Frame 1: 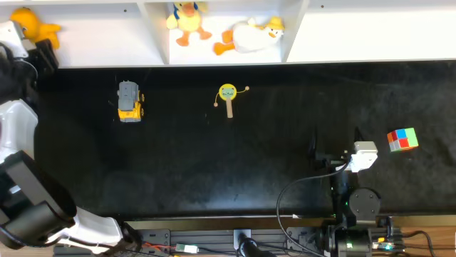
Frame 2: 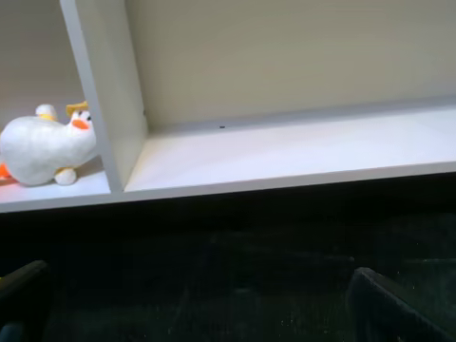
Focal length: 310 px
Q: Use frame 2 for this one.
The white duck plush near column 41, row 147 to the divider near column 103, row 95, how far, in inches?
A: 3.8
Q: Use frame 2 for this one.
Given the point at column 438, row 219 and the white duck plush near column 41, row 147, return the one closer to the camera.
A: white duck plush near column 41, row 147
